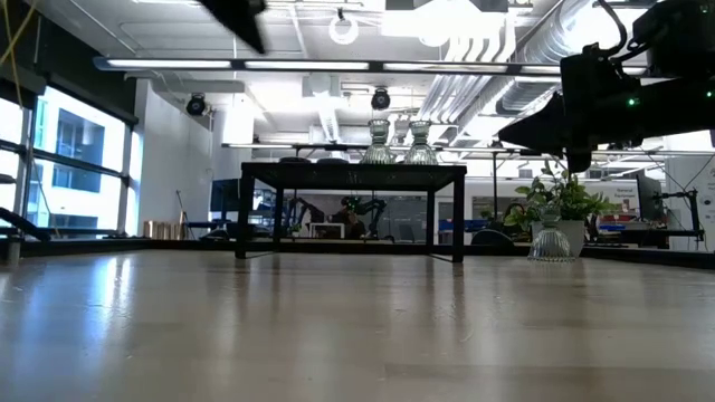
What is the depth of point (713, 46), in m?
0.352
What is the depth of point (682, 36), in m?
0.360
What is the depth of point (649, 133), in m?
0.382
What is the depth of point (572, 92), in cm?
34.7
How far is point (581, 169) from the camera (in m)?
0.479
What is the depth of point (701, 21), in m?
0.355
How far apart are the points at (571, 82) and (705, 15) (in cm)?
15.0
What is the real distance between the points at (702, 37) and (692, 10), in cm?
2.9
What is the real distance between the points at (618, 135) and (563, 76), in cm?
10.2
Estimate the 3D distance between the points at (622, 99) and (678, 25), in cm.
8.3
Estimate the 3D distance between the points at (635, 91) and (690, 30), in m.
0.068
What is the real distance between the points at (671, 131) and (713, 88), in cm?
4.7
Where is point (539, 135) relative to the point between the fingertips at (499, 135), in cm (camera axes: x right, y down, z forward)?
2.9, 0.7, -4.2
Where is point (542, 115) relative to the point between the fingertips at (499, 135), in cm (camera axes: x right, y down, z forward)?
3.5, -1.7, -3.8
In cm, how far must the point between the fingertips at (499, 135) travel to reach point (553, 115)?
6.5
